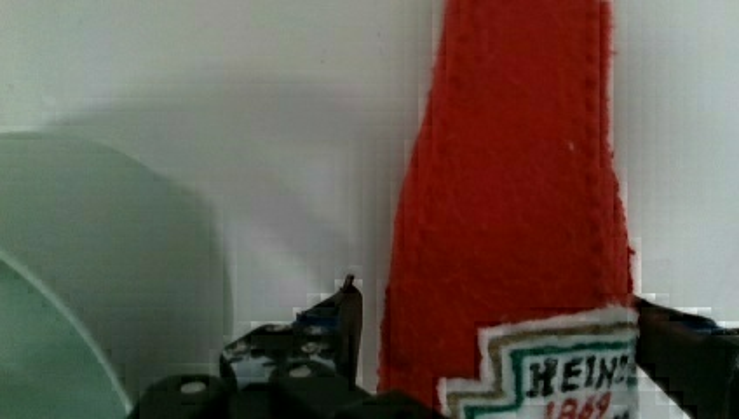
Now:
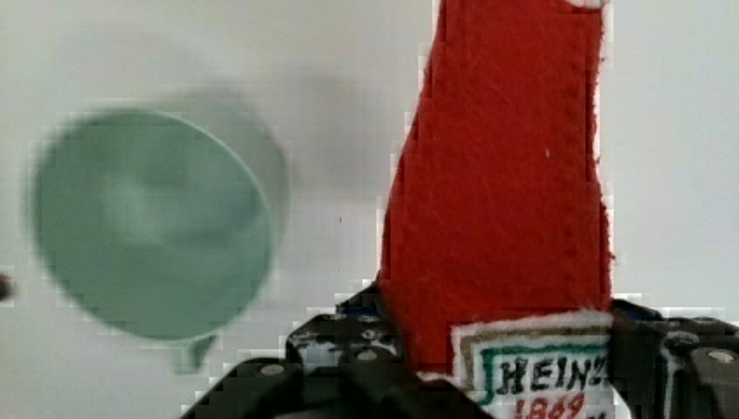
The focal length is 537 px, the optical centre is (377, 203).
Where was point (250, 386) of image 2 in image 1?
on the gripper
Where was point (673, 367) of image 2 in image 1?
on the gripper
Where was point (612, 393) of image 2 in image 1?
moved
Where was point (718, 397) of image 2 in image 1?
on the gripper
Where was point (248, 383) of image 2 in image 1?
on the gripper
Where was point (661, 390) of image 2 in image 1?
on the gripper
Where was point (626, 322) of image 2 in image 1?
on the gripper
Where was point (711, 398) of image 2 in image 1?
on the gripper
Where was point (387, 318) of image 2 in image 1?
on the gripper
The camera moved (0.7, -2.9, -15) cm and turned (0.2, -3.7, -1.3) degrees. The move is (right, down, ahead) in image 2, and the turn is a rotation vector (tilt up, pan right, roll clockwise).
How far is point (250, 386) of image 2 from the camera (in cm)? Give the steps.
Match in image 1: it moves with the camera, so can't triangulate
Depth by eye ≈ 9.7 cm
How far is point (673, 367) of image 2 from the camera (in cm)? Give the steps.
Match in image 1: it moves with the camera, so can't triangulate
Depth by eye ≈ 11.6 cm
